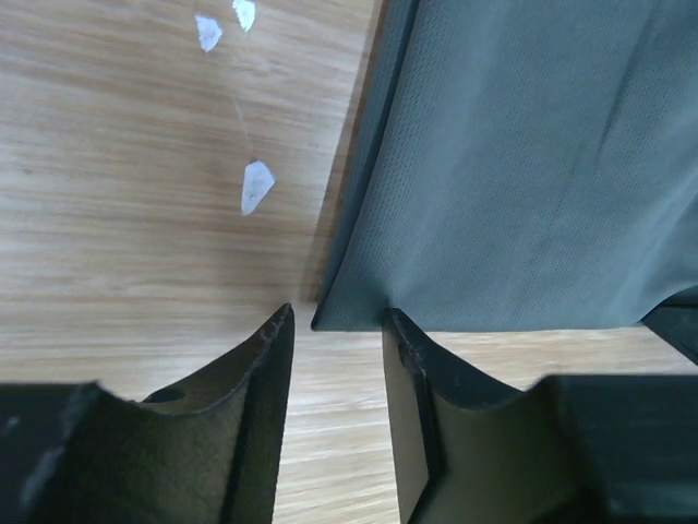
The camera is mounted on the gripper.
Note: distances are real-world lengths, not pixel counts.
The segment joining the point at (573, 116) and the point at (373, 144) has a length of 80 mm.
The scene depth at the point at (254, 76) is 114 mm.
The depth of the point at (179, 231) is 125 mm.
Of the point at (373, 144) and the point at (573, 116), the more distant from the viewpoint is the point at (573, 116).
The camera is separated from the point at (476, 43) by 130 mm.
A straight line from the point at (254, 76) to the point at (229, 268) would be 57 mm long.
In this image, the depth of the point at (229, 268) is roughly 136 mm.
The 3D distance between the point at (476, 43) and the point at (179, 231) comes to 106 mm.
